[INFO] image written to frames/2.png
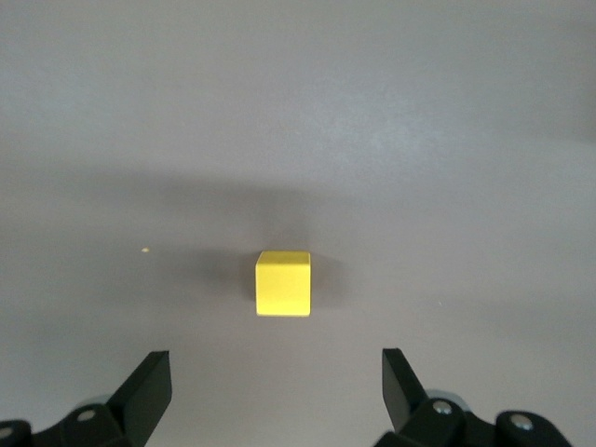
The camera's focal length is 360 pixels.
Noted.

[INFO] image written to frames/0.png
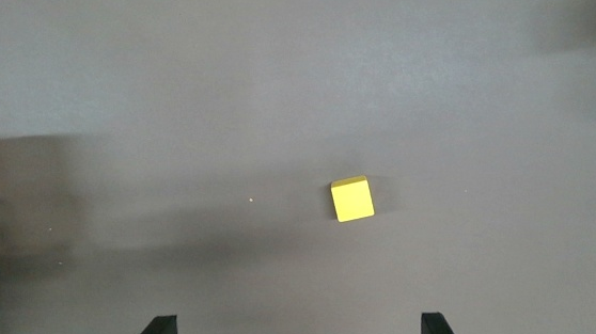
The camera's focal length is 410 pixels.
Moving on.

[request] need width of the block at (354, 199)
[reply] 5.3 centimetres
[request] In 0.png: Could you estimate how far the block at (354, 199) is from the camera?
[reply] 55.2 centimetres
